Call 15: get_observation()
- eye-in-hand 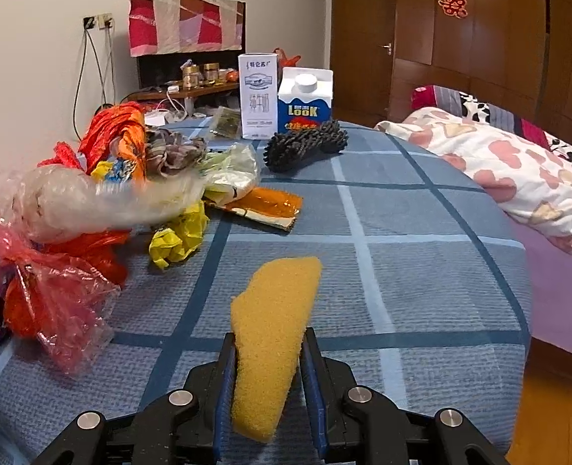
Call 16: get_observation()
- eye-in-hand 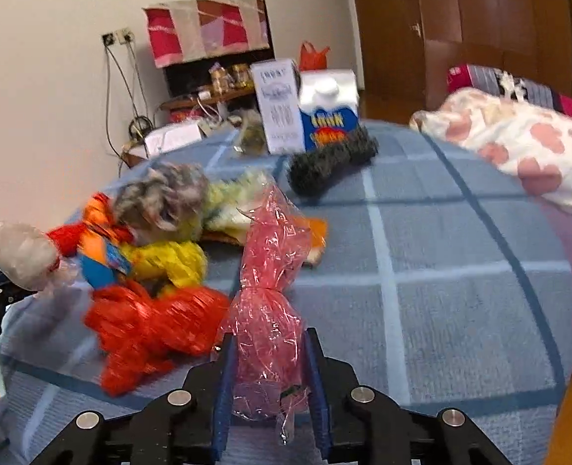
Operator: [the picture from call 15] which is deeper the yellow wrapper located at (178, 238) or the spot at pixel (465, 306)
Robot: the yellow wrapper located at (178, 238)
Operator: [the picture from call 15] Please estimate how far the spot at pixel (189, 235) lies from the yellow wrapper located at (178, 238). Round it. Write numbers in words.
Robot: one centimetre
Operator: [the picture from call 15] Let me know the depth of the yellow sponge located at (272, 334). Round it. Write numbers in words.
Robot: ten centimetres
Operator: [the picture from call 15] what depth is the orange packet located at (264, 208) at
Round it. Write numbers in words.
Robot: twenty-five centimetres
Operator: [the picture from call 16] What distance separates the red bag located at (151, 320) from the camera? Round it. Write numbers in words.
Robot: sixteen centimetres
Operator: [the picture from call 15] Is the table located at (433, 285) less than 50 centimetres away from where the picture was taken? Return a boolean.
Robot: true
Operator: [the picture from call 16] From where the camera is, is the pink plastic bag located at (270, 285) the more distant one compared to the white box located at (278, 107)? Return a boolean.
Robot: false
